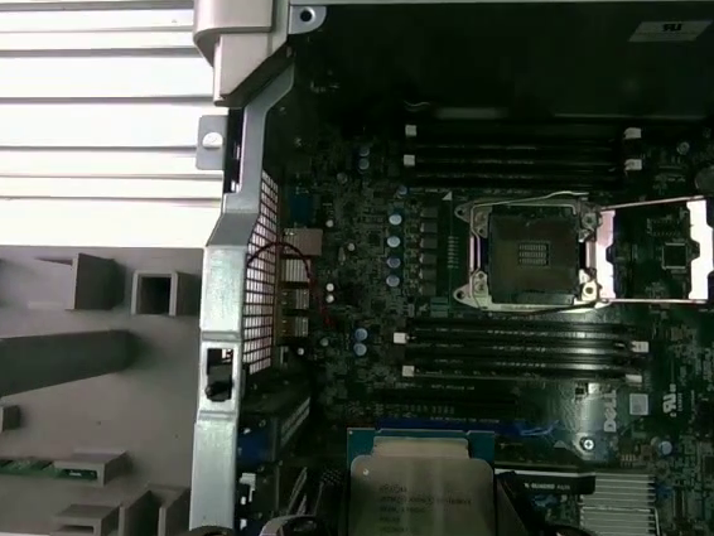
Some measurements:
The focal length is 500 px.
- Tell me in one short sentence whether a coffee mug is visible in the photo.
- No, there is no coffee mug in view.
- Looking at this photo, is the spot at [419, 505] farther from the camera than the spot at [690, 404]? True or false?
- False.
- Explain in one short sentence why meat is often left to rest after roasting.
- Resting lets the juices settle back through the meat so it stays moist when cut.
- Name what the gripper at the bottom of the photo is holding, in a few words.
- a computer processor (CPU)
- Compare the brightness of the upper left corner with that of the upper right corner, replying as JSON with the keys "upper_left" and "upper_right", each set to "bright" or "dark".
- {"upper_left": "bright", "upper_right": "dark"}
